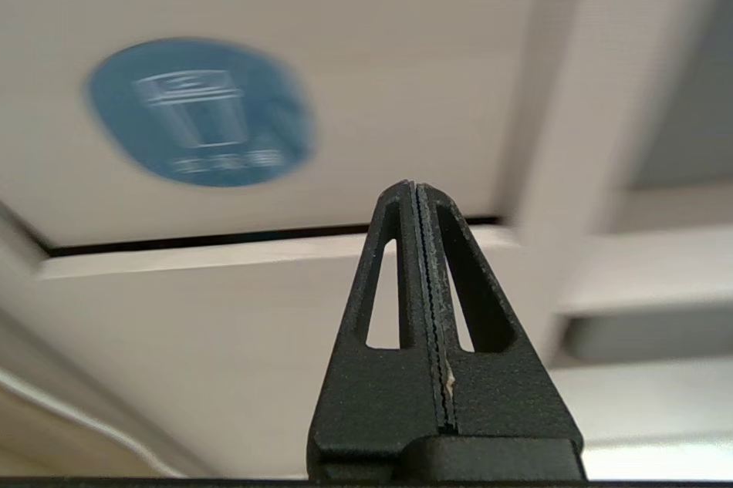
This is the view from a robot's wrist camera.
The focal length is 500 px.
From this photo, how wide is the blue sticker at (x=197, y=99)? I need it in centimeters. 9.7 cm
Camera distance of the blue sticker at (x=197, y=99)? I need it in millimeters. 226 mm
